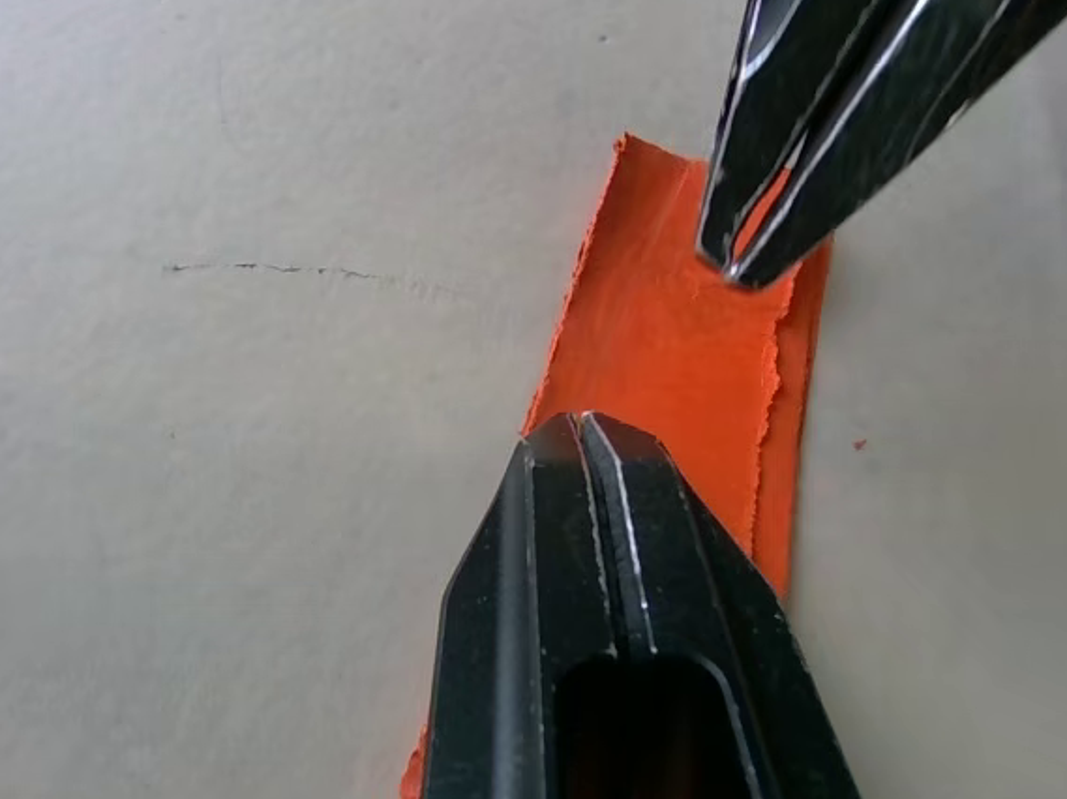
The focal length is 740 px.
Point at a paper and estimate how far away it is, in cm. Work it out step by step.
Position in the image: (681, 368)
Endpoints: (561, 319), (805, 396)
Span in the image = sqrt((805 - 561)^2 + (396 - 319)^2) = 256 px
True span ≈ 3.9 cm
Distance from the camera = focal length * true span / span in the image = 740 * 3.9 / 256 = 11.3 cm
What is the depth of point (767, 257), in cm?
8.0
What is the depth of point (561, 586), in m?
0.062
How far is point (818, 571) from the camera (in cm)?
10.1
